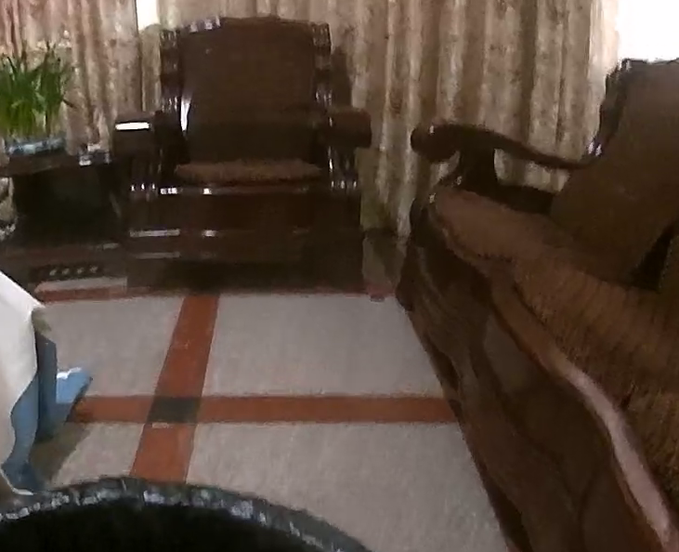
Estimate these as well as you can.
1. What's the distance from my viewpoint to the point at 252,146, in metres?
2.270 m
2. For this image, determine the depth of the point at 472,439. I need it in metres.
1.146 m
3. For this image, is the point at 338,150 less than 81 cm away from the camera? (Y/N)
N
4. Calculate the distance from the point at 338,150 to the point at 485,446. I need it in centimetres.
118.2 cm
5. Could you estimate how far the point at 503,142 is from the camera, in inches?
65.6 in
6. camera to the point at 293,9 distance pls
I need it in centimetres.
238.6 cm
